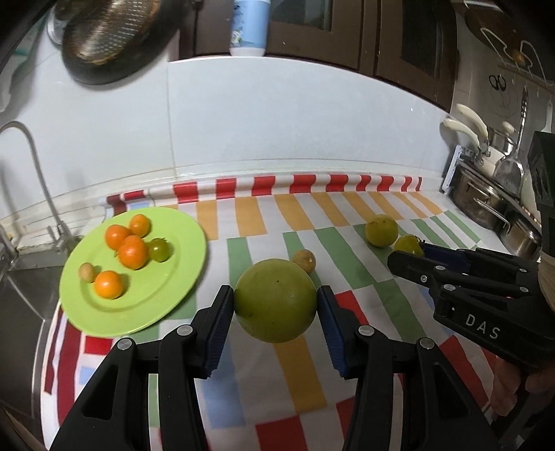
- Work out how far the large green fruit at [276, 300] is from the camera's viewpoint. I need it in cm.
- Depth: 9.9 cm.
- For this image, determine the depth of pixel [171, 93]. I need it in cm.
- Roughly 24.6 cm.
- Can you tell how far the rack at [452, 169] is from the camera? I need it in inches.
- 17.5 in or so.
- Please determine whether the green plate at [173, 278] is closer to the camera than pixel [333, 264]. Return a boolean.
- true
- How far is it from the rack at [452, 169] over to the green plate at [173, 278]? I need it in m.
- About 0.724 m, straight-line.
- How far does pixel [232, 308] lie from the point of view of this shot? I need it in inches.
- 4.4 in from the camera.
